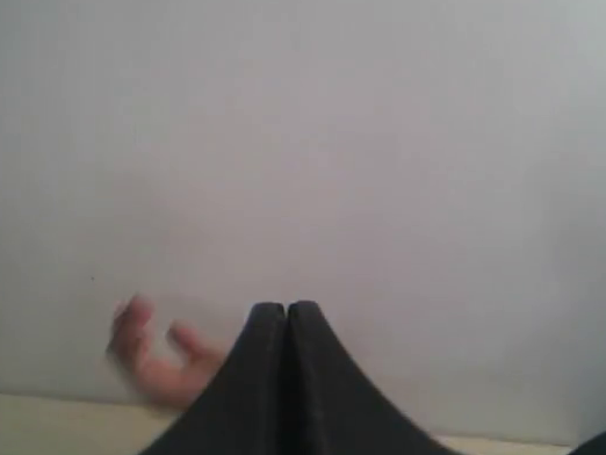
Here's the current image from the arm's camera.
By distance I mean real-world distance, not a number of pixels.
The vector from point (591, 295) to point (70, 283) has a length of 64.7 centimetres.
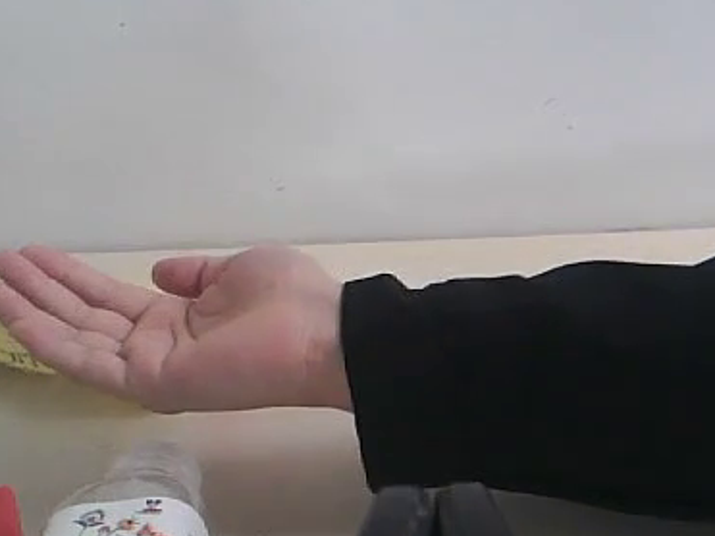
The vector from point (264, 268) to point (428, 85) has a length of 29.6 centimetres.
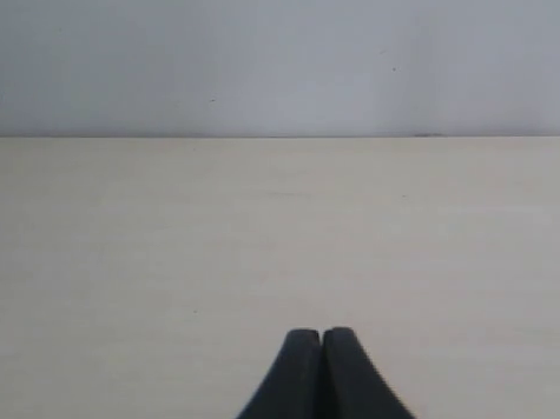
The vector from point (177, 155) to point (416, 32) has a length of 29.8 centimetres.
